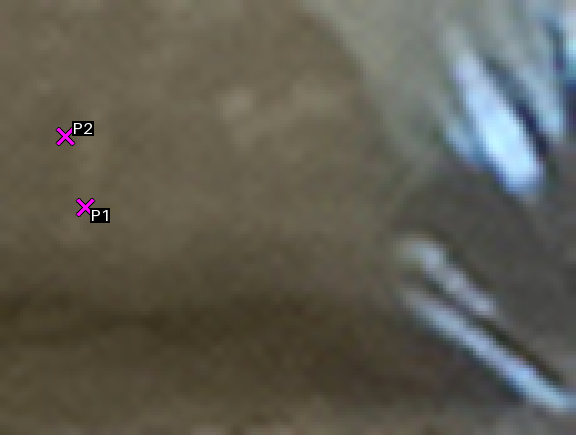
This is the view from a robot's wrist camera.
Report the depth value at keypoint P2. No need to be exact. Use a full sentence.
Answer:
The distance from the camera to keypoint P2 is 4in.
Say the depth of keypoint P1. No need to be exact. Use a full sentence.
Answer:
Looking through the camera, keypoint P1 is about 4in away.
